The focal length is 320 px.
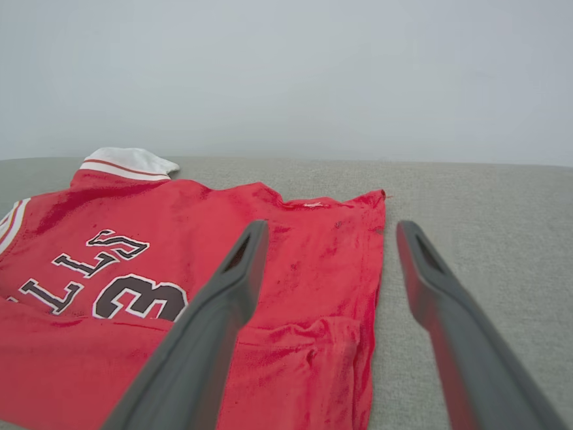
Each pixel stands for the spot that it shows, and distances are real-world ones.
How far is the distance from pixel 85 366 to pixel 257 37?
0.50m

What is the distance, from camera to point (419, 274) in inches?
3.13

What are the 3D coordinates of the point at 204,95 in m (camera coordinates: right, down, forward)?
(-0.152, -0.225, 0.613)

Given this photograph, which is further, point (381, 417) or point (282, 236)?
point (282, 236)

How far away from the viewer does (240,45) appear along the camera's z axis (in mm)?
540

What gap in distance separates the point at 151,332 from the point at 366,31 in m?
0.49

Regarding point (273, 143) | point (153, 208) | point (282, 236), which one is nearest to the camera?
point (282, 236)

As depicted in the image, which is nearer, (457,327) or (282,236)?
(457,327)

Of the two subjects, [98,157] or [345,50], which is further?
[345,50]

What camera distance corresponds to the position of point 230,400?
0.633 feet

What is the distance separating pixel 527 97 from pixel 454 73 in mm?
126

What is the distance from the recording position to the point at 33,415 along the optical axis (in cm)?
20.7

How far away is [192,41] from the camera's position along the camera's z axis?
1.837 feet

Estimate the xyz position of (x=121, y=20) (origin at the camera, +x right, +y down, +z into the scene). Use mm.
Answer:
(-284, -337, 573)

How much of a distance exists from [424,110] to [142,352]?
51.9 centimetres

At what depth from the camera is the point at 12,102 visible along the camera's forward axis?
2.498 feet

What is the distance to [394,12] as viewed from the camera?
449 mm

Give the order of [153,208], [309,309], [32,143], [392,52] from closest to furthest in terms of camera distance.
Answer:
[309,309], [153,208], [392,52], [32,143]

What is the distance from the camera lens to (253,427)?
0.18 m

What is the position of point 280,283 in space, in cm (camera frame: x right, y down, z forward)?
(-0.4, 5.3, 25.3)

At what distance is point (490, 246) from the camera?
25.6 centimetres

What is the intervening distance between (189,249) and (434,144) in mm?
458

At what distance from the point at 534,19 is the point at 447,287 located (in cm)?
54.1
